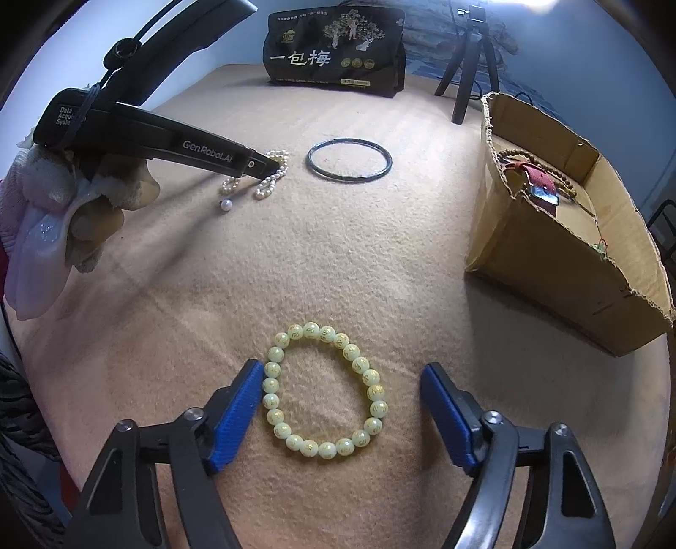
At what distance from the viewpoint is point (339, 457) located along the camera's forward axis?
96mm

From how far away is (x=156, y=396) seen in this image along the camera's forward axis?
0.345 feet

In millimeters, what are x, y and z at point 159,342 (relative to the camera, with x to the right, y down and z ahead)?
(-103, 28, 120)

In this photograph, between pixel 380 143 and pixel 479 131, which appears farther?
pixel 479 131

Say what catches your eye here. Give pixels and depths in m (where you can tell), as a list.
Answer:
- cardboard box [562,270]: 0.091 m
- yellow-green bead bracelet [325,391]

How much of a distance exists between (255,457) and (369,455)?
0.051m

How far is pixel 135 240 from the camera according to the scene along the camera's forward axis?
15.9cm

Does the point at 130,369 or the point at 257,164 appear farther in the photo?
the point at 257,164

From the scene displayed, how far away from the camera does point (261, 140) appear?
0.713 ft

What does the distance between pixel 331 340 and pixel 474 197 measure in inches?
6.17

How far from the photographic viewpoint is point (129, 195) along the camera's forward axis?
0.101 meters

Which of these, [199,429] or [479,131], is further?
[479,131]

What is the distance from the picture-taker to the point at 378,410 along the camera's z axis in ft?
0.331

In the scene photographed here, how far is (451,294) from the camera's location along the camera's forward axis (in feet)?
0.437

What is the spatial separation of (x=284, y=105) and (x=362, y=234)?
0.841 feet

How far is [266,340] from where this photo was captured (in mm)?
122

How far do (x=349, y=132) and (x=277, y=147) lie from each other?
0.237 feet

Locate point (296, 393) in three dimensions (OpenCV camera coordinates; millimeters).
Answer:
(-20, 45, 110)
